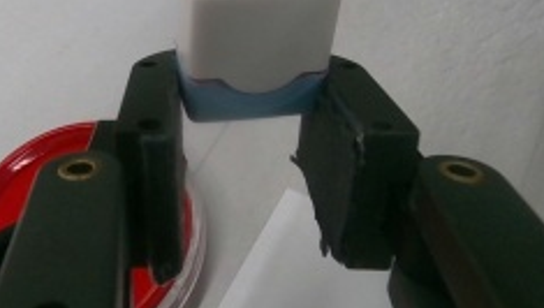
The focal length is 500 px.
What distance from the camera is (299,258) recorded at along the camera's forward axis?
0.499ft

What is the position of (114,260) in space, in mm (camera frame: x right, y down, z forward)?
(-19, 13, 59)

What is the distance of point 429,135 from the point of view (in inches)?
6.71

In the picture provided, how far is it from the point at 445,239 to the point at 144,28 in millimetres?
172

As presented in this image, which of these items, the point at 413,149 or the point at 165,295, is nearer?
the point at 413,149

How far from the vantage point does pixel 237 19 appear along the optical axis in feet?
0.299

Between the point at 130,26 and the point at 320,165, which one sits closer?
the point at 320,165

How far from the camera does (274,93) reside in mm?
99

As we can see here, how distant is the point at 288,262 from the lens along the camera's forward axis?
0.496 ft

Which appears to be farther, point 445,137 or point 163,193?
point 445,137

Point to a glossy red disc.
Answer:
(21, 184)

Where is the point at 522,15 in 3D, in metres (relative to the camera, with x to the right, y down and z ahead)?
(0.090, -0.051, 0.194)

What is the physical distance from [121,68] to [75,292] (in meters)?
0.158

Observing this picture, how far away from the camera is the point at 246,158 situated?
17.1 cm

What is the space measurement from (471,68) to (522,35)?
23 millimetres

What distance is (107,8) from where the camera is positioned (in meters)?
0.220

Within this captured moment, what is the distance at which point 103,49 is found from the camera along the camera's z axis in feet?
0.676

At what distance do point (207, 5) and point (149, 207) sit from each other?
3.7cm
